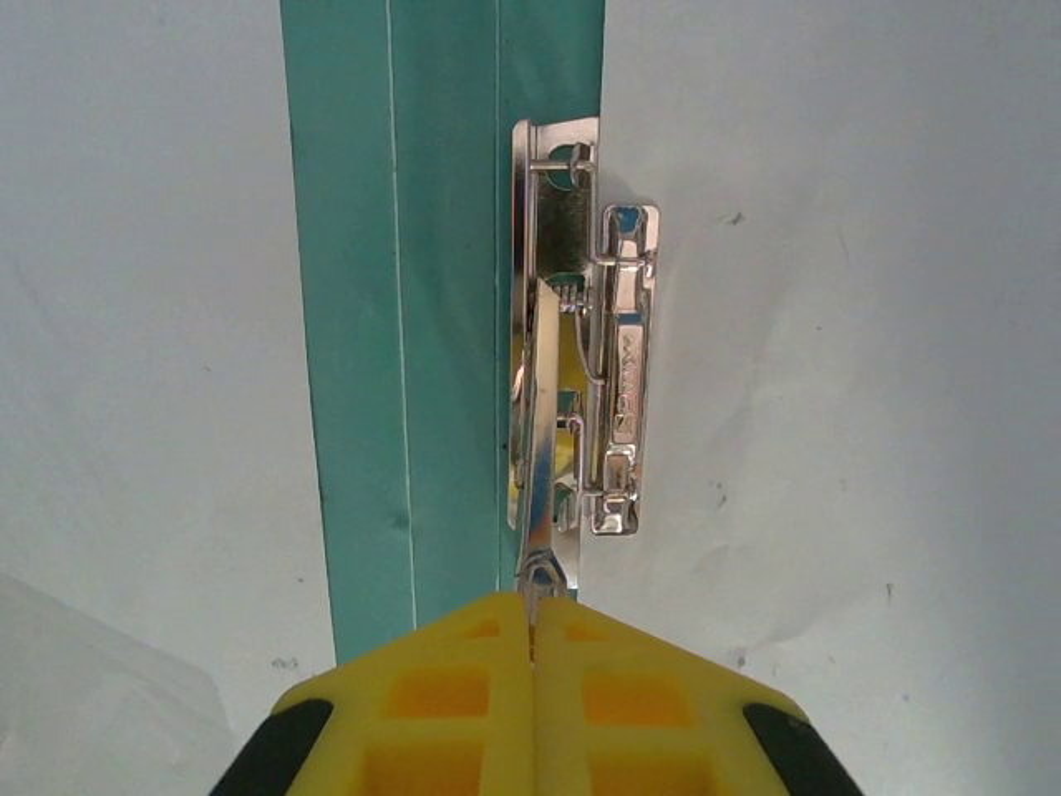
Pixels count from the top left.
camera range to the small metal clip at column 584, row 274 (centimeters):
12.5
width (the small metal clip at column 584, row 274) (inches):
1.1
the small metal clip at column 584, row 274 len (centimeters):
8.3
